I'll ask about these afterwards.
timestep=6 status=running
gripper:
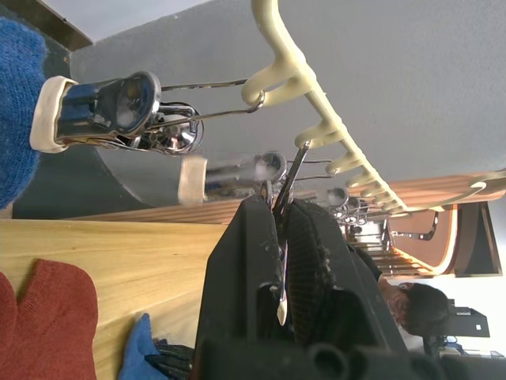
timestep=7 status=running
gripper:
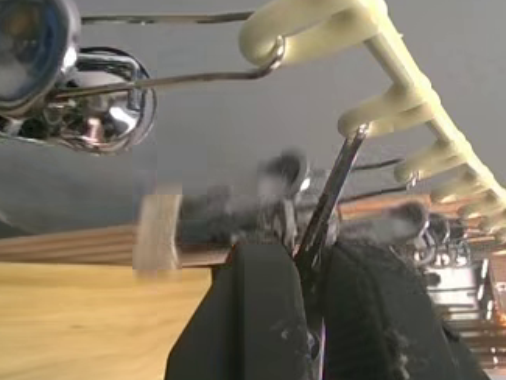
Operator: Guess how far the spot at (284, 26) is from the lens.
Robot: Roughly 114 mm
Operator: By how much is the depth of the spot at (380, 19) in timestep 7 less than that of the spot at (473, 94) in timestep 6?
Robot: 425 mm
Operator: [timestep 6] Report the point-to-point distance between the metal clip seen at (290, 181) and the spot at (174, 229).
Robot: Roughly 340 mm
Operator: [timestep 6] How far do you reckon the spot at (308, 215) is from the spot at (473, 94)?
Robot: Roughly 622 mm
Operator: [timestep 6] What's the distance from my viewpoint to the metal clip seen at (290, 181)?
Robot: Roughly 107 mm
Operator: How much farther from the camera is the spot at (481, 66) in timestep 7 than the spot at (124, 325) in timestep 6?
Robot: 286 mm
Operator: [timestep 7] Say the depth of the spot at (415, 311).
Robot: Roughly 72 mm
